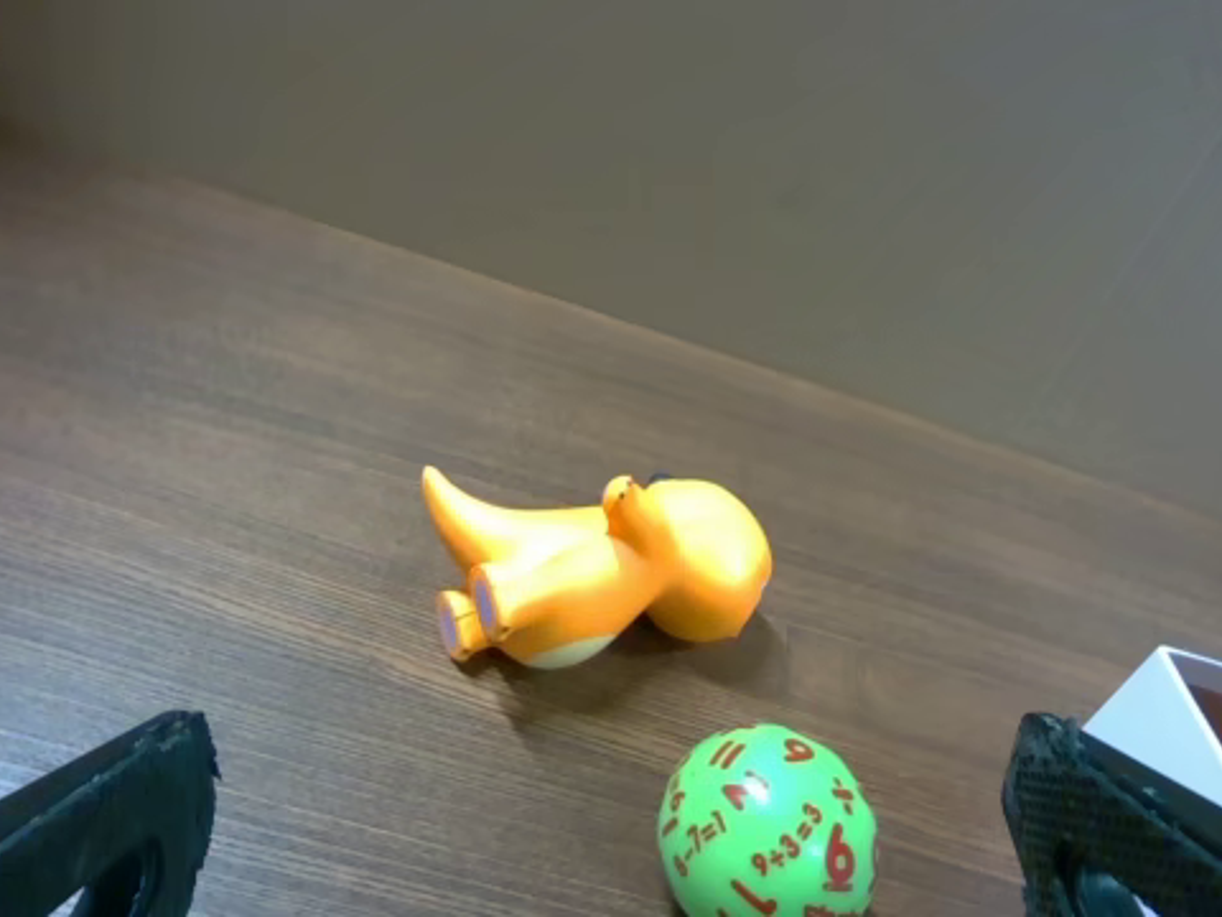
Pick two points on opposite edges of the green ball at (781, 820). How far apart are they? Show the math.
Physical span ≈ 6.3 cm
Endpoints: (658, 820), (874, 820)
Span in the image = 874 − 658 = 216 px
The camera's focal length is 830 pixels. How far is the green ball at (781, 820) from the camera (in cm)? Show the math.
Depth = focal length × physical span ÷ span in the image = 830 × 6.3 ÷ 216 = 24.2 cm
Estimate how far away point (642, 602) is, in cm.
31.9
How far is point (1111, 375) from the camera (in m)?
0.597
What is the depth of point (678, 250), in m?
0.601
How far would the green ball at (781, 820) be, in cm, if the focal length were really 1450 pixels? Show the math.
Depth = focal length × physical span ÷ span in the image = 1450 × 6.3 ÷ 216 = 42.3 cm
